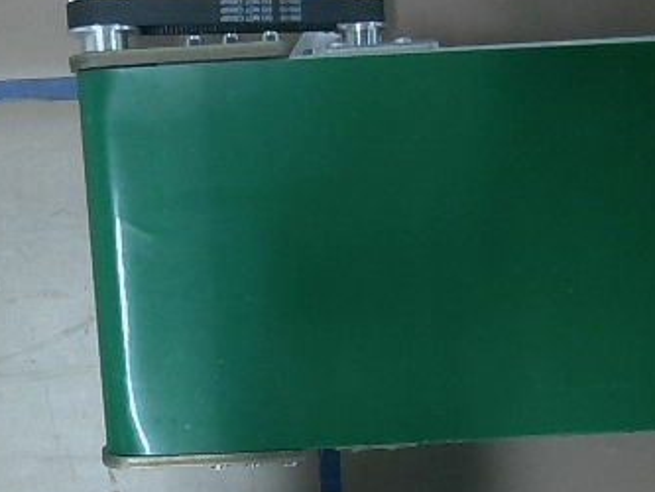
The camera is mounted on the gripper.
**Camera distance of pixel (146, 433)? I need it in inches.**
13.7 inches

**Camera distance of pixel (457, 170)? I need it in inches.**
13.9 inches

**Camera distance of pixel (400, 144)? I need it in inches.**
13.8 inches

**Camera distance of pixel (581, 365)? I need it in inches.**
14.3 inches

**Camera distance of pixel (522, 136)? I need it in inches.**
14.0 inches

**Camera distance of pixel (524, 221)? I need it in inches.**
14.1 inches

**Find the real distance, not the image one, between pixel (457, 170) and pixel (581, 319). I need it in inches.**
3.0 inches

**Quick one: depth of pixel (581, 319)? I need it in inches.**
14.3 inches

